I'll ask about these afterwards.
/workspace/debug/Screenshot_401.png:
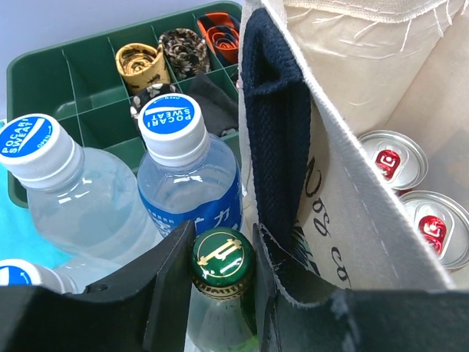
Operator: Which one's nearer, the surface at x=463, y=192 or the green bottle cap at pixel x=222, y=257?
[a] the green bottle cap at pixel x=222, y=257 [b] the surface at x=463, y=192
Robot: [a] the green bottle cap at pixel x=222, y=257
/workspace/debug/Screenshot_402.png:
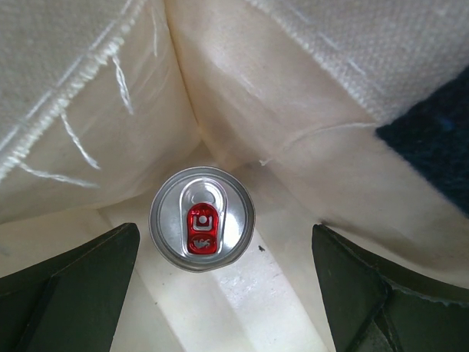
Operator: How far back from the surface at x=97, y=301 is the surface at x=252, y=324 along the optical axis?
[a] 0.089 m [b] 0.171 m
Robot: [b] 0.171 m
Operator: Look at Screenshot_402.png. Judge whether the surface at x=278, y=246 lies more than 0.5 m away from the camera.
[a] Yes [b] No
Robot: [b] No
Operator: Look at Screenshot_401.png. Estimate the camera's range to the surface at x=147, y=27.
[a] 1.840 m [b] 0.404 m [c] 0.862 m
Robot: [b] 0.404 m
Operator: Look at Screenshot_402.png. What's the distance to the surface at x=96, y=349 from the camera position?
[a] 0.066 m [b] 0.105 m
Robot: [b] 0.105 m
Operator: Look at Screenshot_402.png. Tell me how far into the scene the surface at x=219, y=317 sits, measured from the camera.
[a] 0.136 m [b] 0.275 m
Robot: [b] 0.275 m
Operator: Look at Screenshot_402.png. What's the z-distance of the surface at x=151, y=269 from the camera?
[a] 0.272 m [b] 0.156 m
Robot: [a] 0.272 m
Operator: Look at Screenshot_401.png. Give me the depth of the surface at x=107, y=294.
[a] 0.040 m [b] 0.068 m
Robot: [b] 0.068 m
